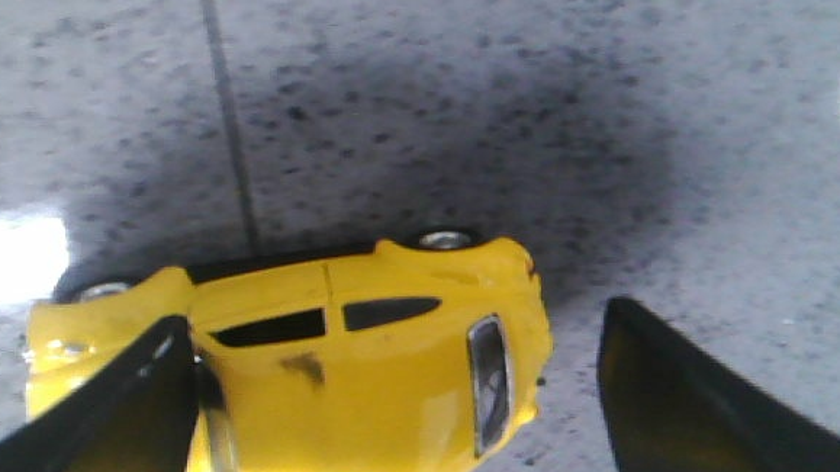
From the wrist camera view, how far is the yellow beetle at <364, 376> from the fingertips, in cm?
0.9 cm
